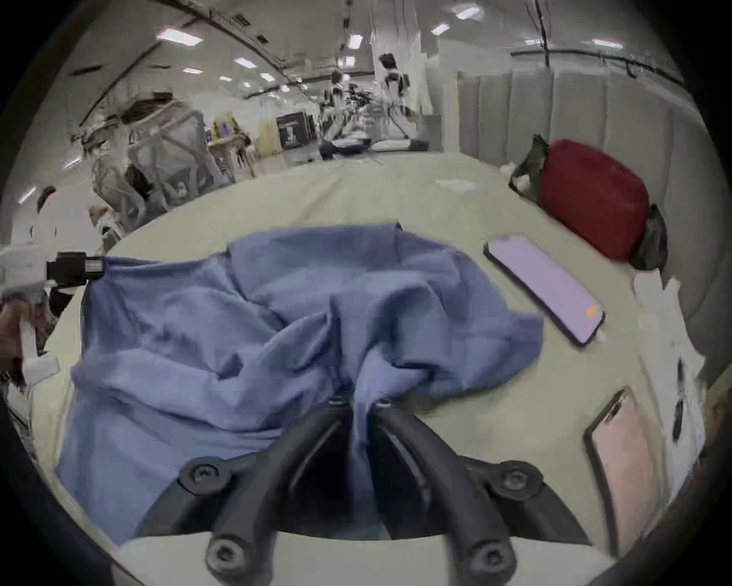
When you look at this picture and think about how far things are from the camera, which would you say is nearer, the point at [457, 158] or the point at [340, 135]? The point at [457, 158]
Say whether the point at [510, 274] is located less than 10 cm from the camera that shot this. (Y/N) N
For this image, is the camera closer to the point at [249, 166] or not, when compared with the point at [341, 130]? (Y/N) Y
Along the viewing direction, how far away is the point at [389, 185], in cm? Roughly 41.9 cm
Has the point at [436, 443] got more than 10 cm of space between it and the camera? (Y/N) N
